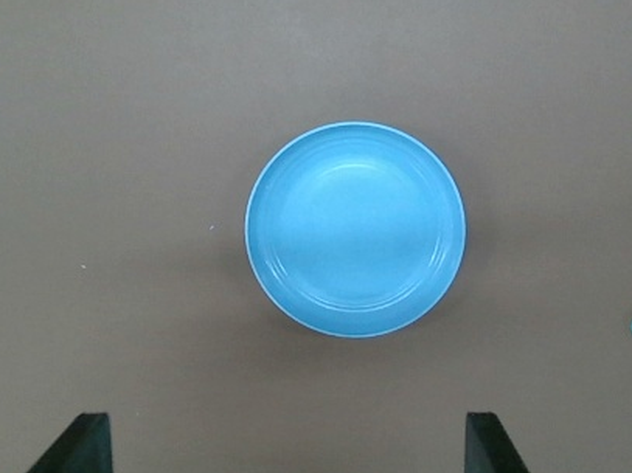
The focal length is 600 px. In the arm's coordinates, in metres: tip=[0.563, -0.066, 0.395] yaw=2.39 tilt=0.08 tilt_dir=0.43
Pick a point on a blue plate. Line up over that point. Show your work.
Blue plate: at (356, 211)
Spot straight below the gripper: (329, 197)
Error right in the picture ≈ 0.024 m
Error up in the picture ≈ -0.014 m
Picture right, in the arm's axes = (cos(yaw), sin(yaw)) = (cos(2.39), sin(2.39)) = (-0.731, 0.683)
Picture up, in the arm's axes = (-sin(yaw), cos(yaw)) = (-0.683, -0.731)
Move = error right × picture right + error up × picture up = 0.024 × (-0.731, 0.683) + (-0.014) × (-0.683, -0.731) = (-0.008, 0.027) m
Goal = tip + move = (0.563, -0.066) + (-0.008, 0.027) = (0.555, -0.039) m
Distance to move = √((-0.008)² + 0.027²) = 0.028 m
Lined up before moving (within 0.02 m)? 0.028 ≥ 0.02, so no
